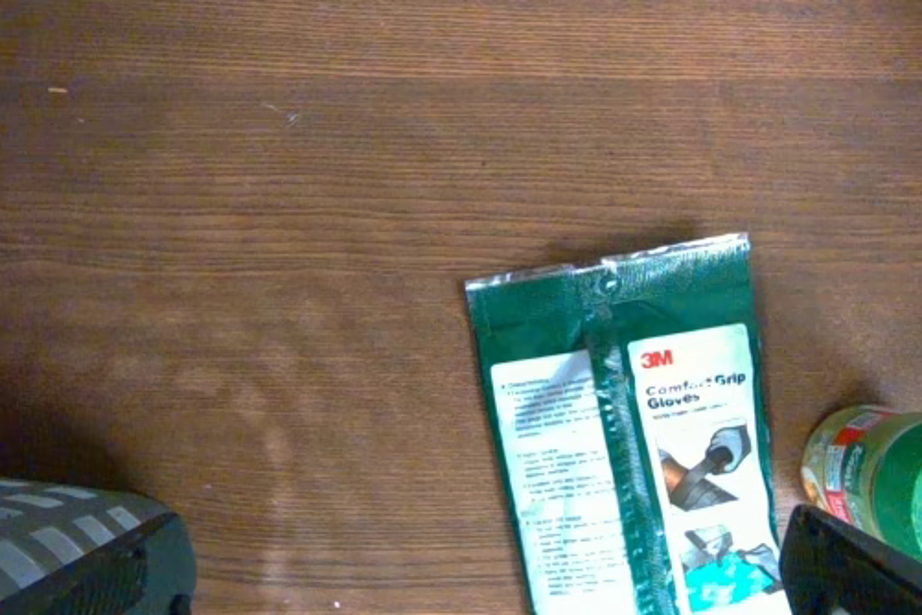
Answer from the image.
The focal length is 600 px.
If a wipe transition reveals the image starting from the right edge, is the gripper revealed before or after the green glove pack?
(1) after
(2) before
1

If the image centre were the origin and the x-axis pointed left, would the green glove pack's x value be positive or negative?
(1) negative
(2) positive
1

